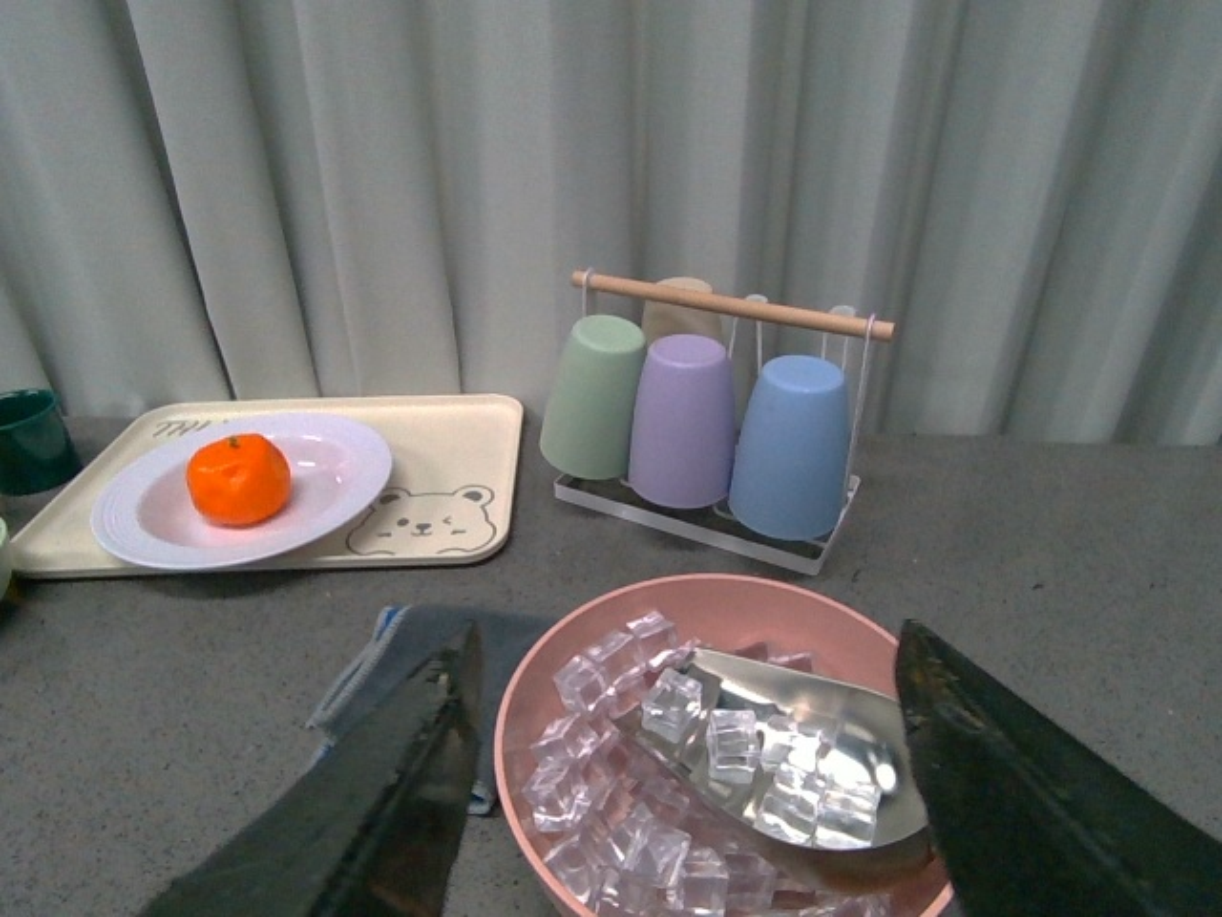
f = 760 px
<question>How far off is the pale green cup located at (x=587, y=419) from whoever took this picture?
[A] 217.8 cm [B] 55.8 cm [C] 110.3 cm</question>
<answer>[B] 55.8 cm</answer>
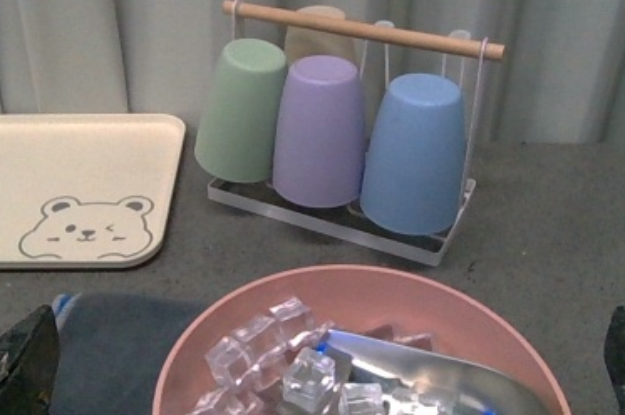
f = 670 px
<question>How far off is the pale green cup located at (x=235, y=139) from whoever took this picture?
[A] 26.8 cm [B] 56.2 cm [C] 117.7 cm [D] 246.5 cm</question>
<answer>[B] 56.2 cm</answer>
